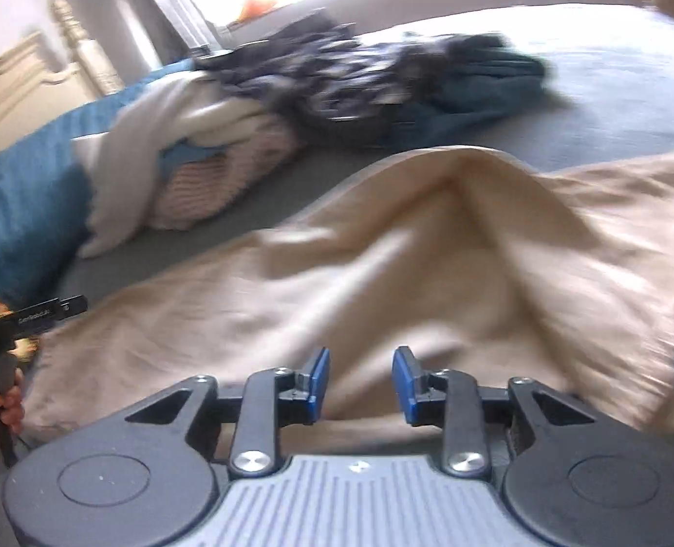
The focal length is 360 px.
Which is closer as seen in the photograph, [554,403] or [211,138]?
[554,403]

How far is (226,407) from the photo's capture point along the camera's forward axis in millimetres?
84

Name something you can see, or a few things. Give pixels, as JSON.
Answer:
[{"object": "beige garment", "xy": [402, 260]}]

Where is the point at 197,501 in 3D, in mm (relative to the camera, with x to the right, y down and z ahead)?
(-22, 34, 44)

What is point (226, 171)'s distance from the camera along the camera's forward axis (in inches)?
17.03

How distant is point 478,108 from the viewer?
36.6 centimetres

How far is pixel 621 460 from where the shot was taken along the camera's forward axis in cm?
4.4

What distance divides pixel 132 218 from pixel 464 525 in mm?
528

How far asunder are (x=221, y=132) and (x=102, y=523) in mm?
455

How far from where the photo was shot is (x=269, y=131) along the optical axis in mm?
428

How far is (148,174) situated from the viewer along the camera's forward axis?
433 mm

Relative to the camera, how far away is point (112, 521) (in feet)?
0.12

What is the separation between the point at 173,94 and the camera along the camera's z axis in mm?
412

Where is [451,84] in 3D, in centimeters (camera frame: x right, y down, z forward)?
(12.8, -21.9, 36.2)

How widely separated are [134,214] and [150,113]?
143 millimetres

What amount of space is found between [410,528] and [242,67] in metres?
0.51

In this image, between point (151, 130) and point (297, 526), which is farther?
point (151, 130)

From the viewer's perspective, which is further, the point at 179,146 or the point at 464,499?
the point at 179,146
